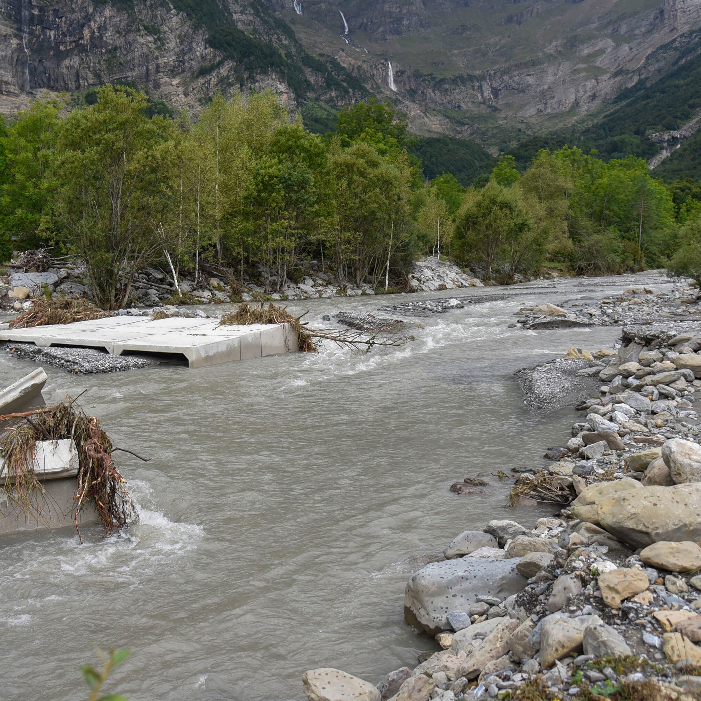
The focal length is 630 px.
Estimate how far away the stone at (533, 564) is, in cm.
462.9
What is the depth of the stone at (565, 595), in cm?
391.8
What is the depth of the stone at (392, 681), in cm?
398.8
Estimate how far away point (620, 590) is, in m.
3.617
